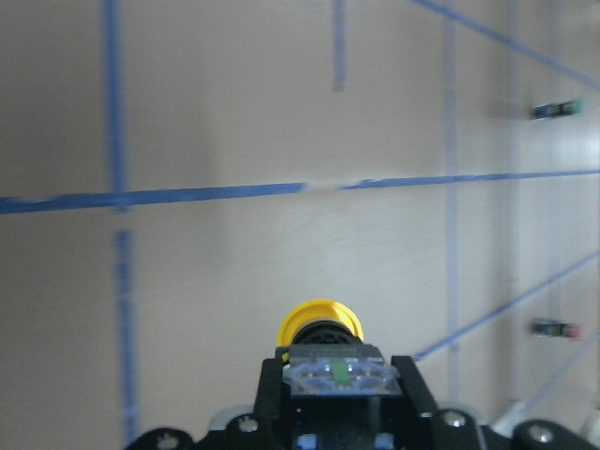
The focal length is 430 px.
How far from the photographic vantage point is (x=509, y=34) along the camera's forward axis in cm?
80.0

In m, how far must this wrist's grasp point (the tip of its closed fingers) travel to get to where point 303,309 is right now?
0.043

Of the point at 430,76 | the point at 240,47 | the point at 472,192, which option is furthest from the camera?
the point at 472,192

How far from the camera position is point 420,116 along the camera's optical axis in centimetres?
59.5

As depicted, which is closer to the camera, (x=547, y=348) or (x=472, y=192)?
(x=472, y=192)

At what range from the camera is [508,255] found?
0.817 meters

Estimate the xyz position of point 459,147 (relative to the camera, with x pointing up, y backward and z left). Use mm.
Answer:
(123, -676, -244)

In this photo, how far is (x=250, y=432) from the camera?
0.108 meters

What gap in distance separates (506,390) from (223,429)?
853 mm

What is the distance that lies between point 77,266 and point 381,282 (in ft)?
1.151

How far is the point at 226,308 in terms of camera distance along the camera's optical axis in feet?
1.247

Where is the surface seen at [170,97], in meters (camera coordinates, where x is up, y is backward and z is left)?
(0.102, -0.342, 0.104)

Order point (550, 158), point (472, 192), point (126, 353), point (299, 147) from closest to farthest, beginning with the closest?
point (126, 353)
point (299, 147)
point (472, 192)
point (550, 158)

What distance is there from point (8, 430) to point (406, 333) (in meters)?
0.446

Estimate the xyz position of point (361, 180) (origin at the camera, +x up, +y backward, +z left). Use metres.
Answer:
(0.054, -0.509, -0.069)

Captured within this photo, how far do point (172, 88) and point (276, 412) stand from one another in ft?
0.957

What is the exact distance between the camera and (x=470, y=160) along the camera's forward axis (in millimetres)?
700

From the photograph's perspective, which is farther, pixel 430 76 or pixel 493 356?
pixel 493 356

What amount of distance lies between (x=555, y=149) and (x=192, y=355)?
959 mm

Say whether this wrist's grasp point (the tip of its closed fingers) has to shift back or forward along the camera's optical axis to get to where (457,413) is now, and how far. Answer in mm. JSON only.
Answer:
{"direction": "back", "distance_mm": 47}

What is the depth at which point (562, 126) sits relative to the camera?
1.026 meters

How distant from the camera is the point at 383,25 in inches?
21.06

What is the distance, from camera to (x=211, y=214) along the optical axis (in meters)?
0.369

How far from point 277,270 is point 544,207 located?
2.520 ft

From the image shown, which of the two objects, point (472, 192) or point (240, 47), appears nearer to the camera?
point (240, 47)

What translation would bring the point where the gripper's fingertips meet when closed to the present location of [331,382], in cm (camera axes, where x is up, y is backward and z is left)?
(1.2, 3.2, 0.4)

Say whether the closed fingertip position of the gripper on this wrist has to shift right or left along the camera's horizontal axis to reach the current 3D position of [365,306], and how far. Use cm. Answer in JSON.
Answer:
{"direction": "right", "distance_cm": 6.2}
